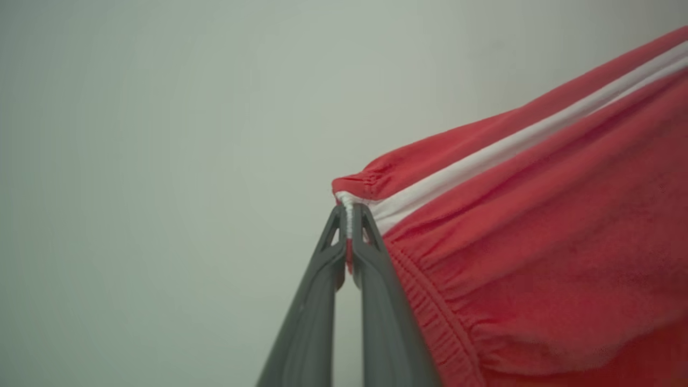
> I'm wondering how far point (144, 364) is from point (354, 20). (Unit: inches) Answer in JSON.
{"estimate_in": 29}
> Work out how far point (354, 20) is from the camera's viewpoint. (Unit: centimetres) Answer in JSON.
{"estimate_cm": 48}
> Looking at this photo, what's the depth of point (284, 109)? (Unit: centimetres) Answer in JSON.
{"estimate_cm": 46}
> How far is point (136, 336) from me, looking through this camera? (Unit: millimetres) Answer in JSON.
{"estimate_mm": 441}
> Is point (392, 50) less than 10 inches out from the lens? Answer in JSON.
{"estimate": false}
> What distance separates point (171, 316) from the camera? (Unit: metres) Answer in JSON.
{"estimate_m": 0.45}
